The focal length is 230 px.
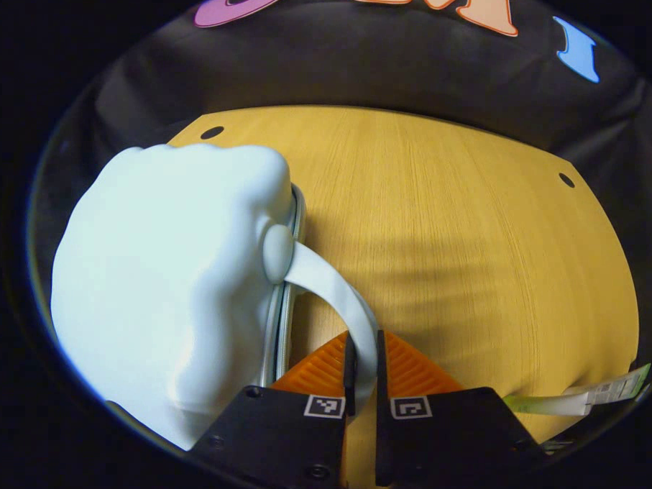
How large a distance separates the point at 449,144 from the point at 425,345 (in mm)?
416

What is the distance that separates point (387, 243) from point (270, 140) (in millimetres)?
316

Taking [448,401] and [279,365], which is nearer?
[448,401]

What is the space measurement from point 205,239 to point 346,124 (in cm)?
41.5

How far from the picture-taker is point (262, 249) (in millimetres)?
126

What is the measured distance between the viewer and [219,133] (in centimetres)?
43.3

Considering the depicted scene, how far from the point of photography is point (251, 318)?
12.0cm

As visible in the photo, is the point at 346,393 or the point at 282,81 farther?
the point at 282,81

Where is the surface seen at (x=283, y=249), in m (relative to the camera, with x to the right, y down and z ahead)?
(-0.025, 0.003, 0.131)

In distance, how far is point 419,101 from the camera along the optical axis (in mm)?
377

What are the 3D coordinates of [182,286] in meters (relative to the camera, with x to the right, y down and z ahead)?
(-0.075, 0.024, 0.100)

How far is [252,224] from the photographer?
0.401 feet

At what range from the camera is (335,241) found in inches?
10.85

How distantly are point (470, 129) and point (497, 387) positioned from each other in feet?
1.950

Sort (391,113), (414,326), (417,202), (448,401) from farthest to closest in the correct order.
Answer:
(391,113), (417,202), (414,326), (448,401)

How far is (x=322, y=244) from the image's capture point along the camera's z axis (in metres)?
0.275

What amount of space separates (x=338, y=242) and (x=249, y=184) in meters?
0.164

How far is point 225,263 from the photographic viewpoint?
0.107 meters

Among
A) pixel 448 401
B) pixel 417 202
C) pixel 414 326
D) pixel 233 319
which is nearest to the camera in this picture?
pixel 448 401

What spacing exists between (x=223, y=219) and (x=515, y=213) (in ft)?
1.329

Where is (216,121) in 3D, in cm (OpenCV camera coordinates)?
(-30.3, -34.8, 46.6)

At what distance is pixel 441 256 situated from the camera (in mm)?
257
